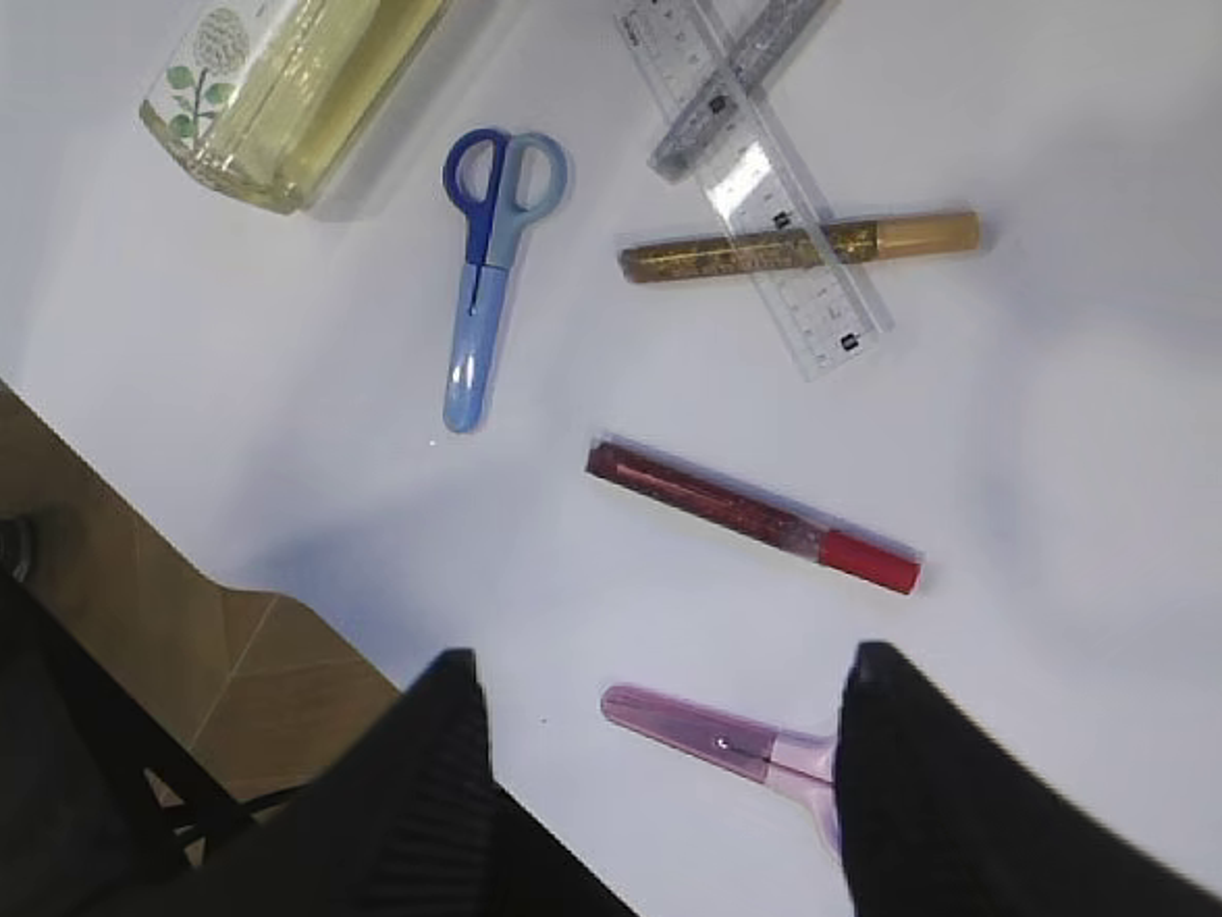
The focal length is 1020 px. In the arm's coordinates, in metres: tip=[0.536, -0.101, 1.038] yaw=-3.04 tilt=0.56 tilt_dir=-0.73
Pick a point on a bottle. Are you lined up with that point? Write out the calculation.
Bottle: at (289, 82)
Where the gripper would land: (926, 514)
Offset right in the picture ~ -0.244 m
Offset up in the picture ~ 0.170 m
Picture right, in the arm's axes = (cos(yaw), sin(yaw)) = (cos(-3.04), sin(-3.04)) = (-0.995, -0.101)
Picture up, in the arm's axes = (-sin(yaw), cos(yaw)) = (0.101, -0.995)
Move = offset right * picture right + offset up * picture up = -0.244 * (-0.995, -0.101) + 0.170 * (0.101, -0.995) = (0.260, -0.145) m
Goal = tip + move = (0.536, -0.101) + (0.260, -0.145) = (0.796, -0.246) m
Distance to move = sqrt(0.260**2 + (-0.145)**2) = 0.298 m
Lined up (within 0.02 m)? 0.298 >= 0.02, so no
